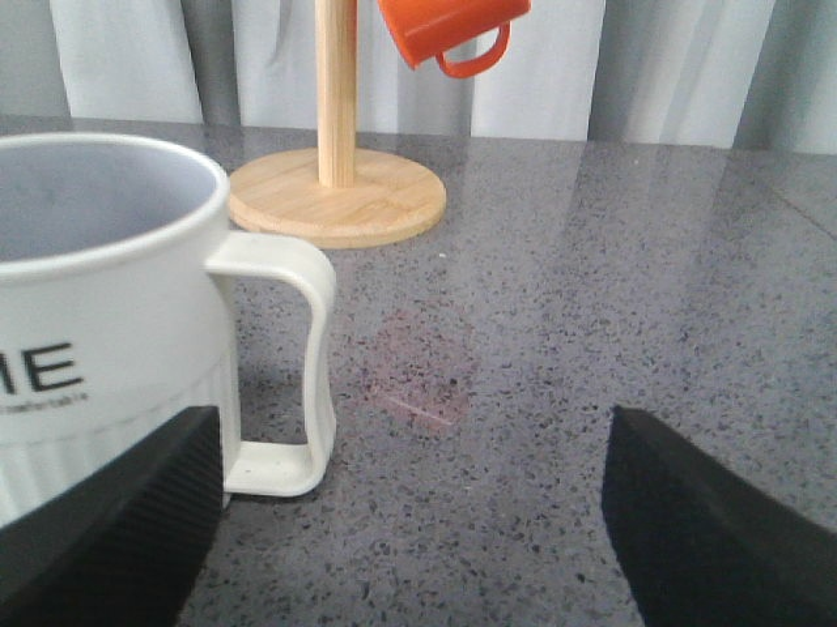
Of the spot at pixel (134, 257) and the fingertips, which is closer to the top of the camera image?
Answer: the spot at pixel (134, 257)
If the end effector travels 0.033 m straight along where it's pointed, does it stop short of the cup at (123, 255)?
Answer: nope
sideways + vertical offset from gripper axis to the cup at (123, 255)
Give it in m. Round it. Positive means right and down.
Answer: [-0.06, -0.03]
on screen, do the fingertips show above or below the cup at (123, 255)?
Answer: below
